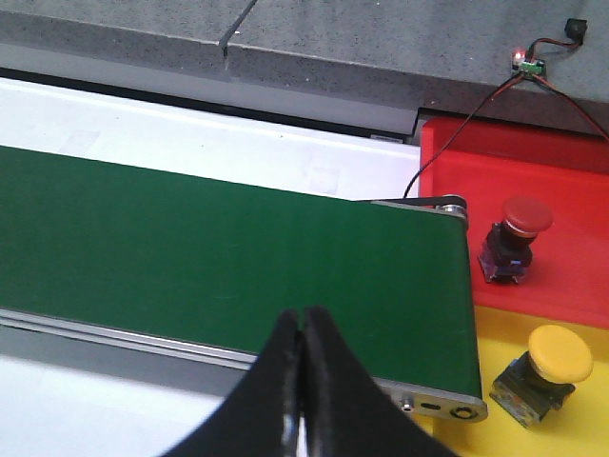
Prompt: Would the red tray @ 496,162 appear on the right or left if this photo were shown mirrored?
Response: left

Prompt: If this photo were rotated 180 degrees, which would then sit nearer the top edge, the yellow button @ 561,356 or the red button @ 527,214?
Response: the yellow button

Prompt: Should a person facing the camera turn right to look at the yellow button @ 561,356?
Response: no

